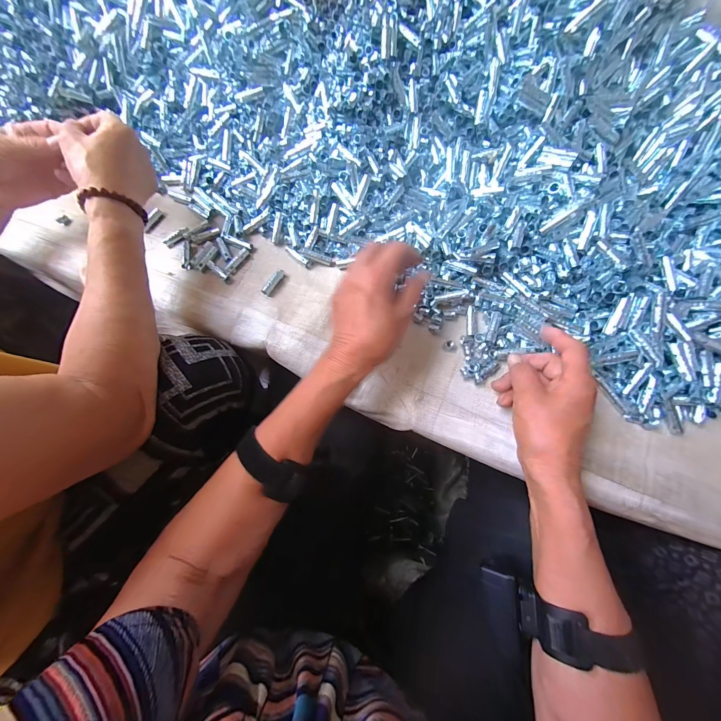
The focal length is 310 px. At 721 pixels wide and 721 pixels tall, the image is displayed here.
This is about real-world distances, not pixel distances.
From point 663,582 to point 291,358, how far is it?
0.459 metres

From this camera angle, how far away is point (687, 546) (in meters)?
0.317

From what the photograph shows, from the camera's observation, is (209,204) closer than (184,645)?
No

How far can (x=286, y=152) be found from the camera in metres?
0.411

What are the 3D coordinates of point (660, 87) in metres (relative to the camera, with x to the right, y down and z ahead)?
(0.357, -0.324, 0.368)

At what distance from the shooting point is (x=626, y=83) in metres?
0.364

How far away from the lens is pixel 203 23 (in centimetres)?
40.7

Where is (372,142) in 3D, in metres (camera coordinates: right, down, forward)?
(0.015, -0.278, 0.396)

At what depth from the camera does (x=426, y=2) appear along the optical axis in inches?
15.23

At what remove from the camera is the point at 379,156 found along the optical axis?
39.6cm

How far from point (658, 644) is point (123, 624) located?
488 millimetres

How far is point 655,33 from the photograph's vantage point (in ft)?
1.205

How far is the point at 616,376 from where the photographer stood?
1.071 feet

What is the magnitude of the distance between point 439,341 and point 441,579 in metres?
0.311

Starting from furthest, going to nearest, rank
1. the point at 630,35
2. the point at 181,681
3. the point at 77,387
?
the point at 630,35 → the point at 77,387 → the point at 181,681

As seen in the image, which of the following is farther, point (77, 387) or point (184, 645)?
point (77, 387)

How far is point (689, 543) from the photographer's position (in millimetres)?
318

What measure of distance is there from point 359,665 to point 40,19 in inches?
35.88

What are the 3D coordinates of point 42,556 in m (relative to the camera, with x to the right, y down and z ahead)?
(-0.310, 0.191, 0.302)

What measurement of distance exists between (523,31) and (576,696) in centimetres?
66.3

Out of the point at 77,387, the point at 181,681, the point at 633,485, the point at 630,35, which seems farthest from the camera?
the point at 630,35

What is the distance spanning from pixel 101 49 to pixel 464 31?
504 mm

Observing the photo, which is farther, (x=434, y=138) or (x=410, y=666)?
(x=434, y=138)
